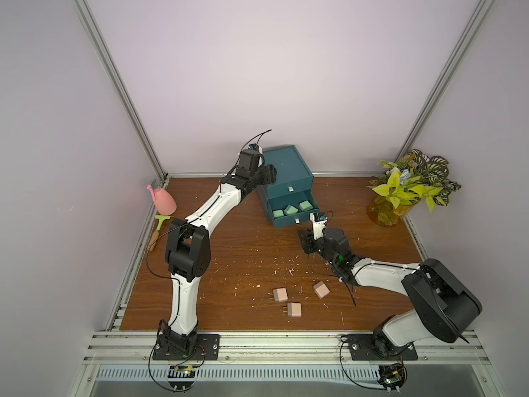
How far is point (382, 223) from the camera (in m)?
1.04
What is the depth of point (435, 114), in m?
0.96
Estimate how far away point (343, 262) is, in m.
0.71
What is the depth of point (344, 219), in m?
1.07
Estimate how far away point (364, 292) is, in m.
0.86
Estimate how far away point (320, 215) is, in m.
0.79
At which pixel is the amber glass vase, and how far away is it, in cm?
(392, 204), 80.2 cm
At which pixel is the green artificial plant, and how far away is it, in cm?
(416, 176), 87.1 cm
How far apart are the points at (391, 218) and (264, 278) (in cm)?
59.4
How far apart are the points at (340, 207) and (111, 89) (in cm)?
105.0
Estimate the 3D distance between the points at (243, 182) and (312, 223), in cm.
28.2
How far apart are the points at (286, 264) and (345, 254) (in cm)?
28.8
